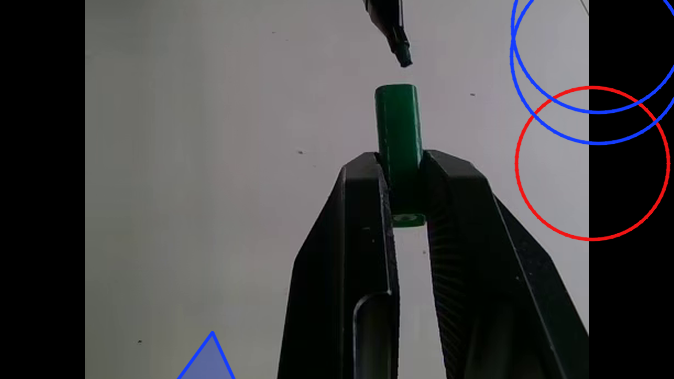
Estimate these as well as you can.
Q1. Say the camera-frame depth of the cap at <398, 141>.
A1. 98 millimetres

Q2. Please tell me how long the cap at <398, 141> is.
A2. 33 millimetres

